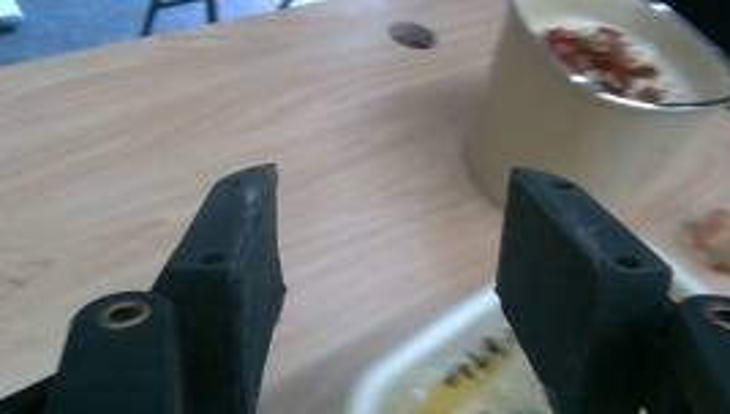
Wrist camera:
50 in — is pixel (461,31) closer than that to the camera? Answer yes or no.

yes

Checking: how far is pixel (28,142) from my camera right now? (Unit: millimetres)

397 mm

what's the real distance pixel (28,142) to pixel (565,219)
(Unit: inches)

16.0 in

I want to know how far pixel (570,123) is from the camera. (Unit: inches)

15.0 in

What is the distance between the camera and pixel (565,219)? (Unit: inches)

3.6 in

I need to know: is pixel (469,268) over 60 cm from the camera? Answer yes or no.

no

